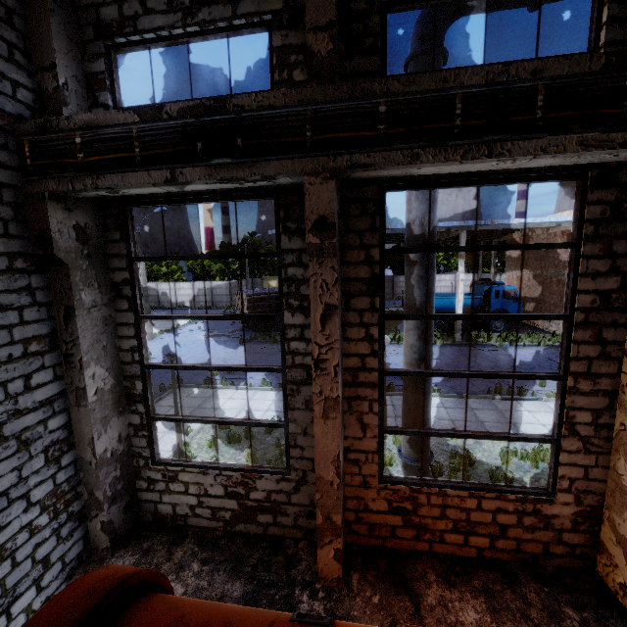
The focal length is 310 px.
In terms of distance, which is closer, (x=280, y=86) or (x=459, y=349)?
(x=280, y=86)

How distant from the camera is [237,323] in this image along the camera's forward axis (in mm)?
31719

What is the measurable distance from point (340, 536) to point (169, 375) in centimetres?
1446

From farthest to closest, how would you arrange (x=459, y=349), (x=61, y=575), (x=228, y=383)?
(x=459, y=349) > (x=228, y=383) > (x=61, y=575)

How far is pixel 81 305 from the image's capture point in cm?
525

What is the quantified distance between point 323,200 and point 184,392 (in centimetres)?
1327

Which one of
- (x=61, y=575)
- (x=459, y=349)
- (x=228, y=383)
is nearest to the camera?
(x=61, y=575)

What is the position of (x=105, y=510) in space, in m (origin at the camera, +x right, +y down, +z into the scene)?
(-3.80, 3.60, 5.72)

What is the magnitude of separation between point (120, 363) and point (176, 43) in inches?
224

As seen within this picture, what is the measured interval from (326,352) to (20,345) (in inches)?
180

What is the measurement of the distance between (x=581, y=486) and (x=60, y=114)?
33.6 feet

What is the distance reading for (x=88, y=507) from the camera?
226 inches

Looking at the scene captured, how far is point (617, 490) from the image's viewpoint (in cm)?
482

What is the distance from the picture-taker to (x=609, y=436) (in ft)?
16.1

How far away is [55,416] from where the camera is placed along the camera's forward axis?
5.21 m

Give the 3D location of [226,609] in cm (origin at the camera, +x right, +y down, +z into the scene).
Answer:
(-86, 293, 310)

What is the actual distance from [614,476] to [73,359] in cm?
891

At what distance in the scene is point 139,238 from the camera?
79.9 ft

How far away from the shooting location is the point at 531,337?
2088 centimetres

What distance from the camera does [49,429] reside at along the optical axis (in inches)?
201

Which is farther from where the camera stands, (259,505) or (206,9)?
(259,505)

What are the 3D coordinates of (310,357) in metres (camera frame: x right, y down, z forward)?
(-0.06, 0.76, 5.47)

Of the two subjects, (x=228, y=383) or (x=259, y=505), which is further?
(x=228, y=383)
